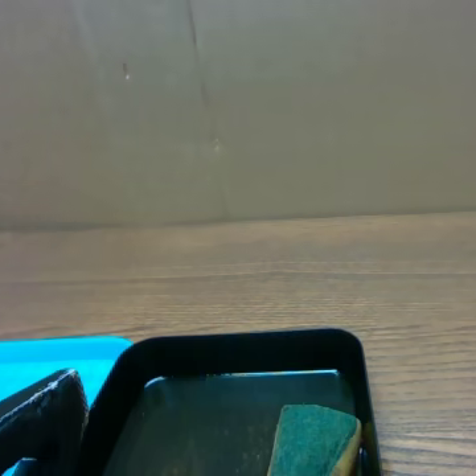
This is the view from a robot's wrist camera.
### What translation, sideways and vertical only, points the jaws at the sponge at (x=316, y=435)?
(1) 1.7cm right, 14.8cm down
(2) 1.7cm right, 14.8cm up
(1)

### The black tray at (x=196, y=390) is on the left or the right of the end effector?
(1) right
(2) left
(2)

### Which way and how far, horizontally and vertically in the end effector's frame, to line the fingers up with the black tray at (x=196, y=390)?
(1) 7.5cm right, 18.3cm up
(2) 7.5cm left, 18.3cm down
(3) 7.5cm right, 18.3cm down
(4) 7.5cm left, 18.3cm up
(2)

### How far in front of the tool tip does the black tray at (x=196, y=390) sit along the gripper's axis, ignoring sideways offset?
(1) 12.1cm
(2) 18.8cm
(2)

